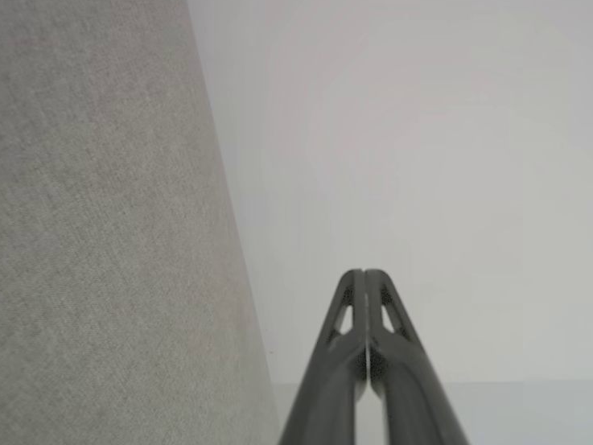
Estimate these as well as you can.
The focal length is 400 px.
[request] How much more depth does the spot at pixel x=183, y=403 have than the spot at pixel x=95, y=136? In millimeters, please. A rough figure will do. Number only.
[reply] 55
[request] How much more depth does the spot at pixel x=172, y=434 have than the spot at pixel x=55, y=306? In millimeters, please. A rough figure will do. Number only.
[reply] 70
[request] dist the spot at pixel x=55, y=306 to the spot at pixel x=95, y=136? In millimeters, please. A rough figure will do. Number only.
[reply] 84
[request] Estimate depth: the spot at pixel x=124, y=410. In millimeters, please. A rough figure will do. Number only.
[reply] 222
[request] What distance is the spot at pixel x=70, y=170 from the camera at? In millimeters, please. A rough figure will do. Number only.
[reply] 199
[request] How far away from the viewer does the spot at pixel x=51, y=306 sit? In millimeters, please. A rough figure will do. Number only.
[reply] 186
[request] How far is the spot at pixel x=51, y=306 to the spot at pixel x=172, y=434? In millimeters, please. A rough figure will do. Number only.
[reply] 122
